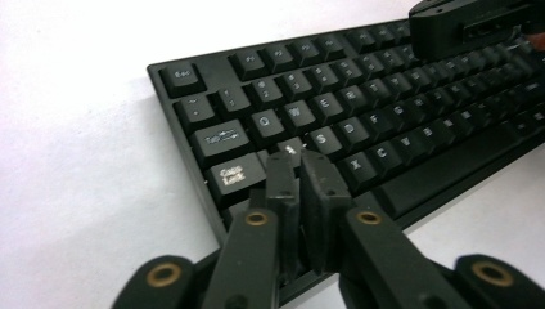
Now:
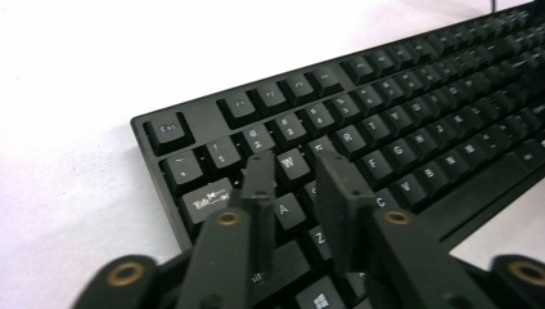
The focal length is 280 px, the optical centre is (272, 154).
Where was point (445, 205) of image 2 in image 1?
[443, 161]
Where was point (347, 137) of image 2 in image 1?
[350, 95]
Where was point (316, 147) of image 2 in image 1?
[321, 102]
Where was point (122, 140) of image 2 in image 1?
[137, 91]
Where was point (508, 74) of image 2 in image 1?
[502, 55]
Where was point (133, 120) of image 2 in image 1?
[149, 67]
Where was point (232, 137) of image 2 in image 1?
[242, 87]
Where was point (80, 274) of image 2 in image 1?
[93, 203]
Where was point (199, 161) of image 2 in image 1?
[212, 104]
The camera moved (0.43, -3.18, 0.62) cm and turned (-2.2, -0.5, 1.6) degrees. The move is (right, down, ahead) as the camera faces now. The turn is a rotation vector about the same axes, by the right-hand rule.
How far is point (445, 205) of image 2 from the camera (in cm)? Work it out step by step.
In image 1: (443, 161)
Lens distortion: small
Without the rotation = (443, 161) rotated by (2.2, 0.5, -1.6) degrees = (446, 145)
Parallax in y = 145 - 205 = -60 px
Pixels from centre = 145 - 154 = -9 px
Depth = (focal length * move down - pixels from centre * move ahead) / parallax = (280 * (-3.18) - (-9) * 0.62) / (-60) = (-890.4 - (-5.58)) / (-60) = -884.82 / (-60) = 14.7 cm
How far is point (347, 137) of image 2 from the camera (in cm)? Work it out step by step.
In image 1: (350, 95)
Lens distortion: small
Without the rotation = (350, 95) rotated by (2.2, 0.5, -1.6) degrees = (352, 81)
Parallax in y = 81 - 137 = -56 px
Pixels from centre = 81 - 154 = -73 px
Depth = (focal length * move down - pixels from centre * move ahead) / parallax = (280 * (-3.18) - (-73) * 0.62) / (-56) = (-890.4 - (-45.26)) / (-56) = -845.14 / (-56) = 15.1 cm
